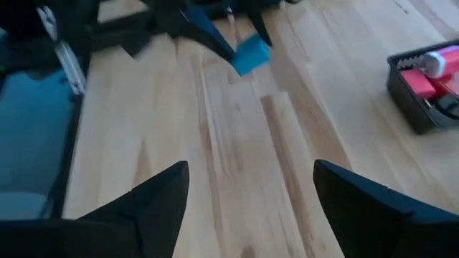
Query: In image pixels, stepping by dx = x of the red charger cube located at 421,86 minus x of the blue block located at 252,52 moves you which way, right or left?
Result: right
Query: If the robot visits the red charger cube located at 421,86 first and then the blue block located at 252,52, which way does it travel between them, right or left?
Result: left
